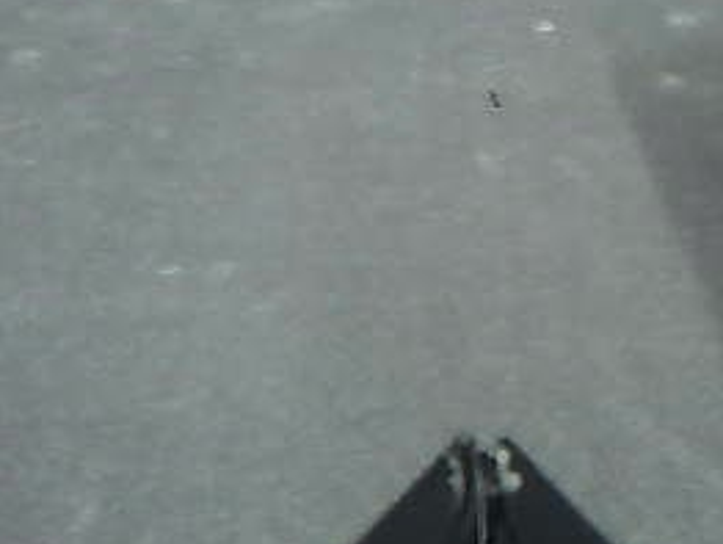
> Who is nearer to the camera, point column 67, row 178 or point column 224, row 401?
point column 224, row 401
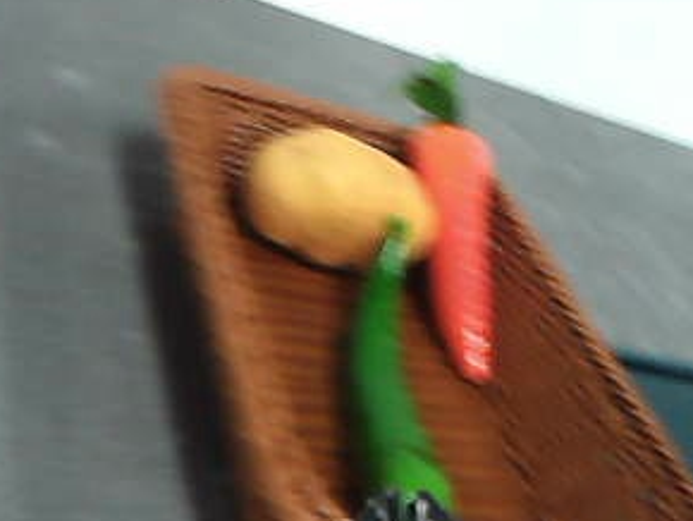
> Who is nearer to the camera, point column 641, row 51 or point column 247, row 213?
point column 247, row 213
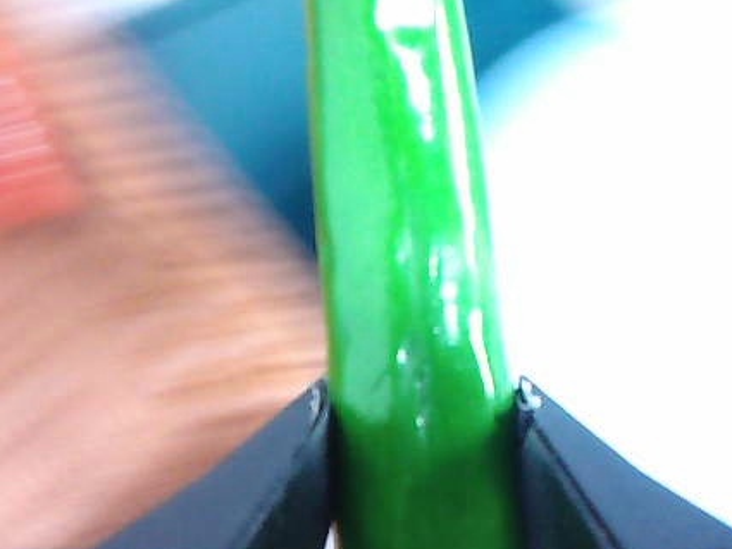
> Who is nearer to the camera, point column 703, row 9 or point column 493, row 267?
point column 493, row 267
